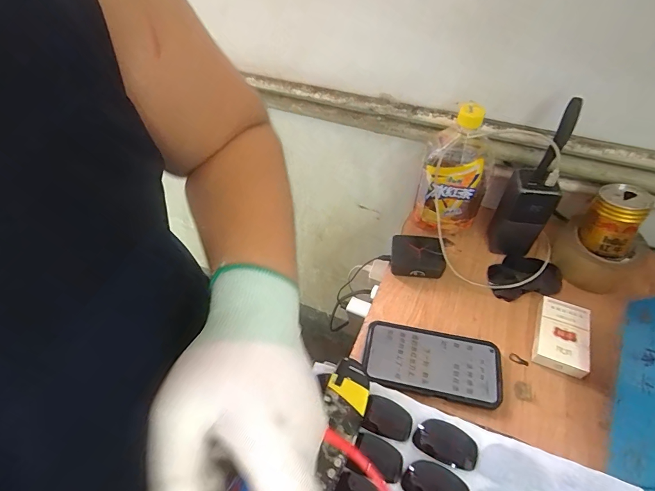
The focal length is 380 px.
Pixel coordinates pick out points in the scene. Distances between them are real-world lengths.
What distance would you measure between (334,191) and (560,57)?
44.4 centimetres

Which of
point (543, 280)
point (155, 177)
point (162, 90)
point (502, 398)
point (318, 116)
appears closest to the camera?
point (162, 90)

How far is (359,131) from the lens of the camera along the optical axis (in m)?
0.617

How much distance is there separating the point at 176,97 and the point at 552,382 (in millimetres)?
500

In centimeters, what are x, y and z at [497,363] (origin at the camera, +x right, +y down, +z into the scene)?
(20.9, 14.5, 46.5)

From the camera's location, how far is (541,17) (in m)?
0.417

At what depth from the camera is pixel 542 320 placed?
1.584 feet

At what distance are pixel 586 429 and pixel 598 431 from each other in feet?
0.036

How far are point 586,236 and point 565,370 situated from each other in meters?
0.185

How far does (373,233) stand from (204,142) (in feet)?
1.909

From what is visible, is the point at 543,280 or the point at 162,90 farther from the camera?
the point at 543,280

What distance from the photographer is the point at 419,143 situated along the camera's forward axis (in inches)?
22.83

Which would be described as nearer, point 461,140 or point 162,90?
point 162,90

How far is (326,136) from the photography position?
26.07 inches

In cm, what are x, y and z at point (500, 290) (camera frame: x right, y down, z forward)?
(24.4, 6.4, 53.3)

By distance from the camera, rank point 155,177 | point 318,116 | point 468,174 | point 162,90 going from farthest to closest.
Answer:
point 318,116, point 468,174, point 155,177, point 162,90

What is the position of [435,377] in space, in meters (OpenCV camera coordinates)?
(0.129, 0.157, 0.451)

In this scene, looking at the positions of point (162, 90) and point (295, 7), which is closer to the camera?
point (162, 90)

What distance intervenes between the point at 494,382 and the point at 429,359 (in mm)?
77

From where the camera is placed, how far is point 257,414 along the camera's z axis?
0.173 meters

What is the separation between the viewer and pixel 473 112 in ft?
1.486

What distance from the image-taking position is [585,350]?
45.7 cm

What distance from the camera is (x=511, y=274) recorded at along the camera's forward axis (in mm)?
552
